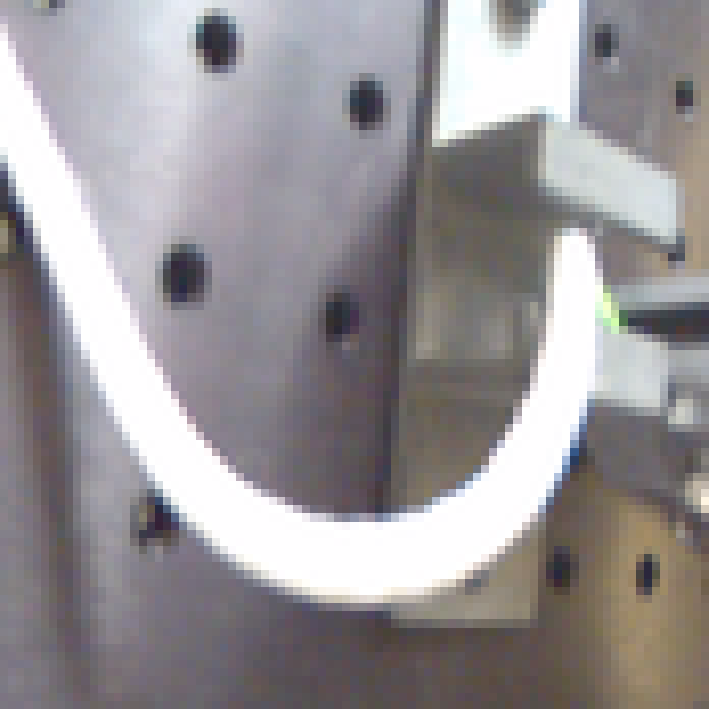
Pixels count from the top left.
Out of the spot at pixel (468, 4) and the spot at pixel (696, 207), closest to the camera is the spot at pixel (468, 4).
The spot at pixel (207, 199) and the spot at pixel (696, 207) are 105 millimeters apart.
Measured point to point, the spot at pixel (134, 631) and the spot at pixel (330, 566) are 40 millimeters apart.
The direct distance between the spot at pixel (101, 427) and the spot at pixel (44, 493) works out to 10 millimeters.
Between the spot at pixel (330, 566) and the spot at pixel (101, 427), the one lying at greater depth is the spot at pixel (101, 427).
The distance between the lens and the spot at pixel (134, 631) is 107 millimeters.
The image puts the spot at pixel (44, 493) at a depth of 101 millimeters.
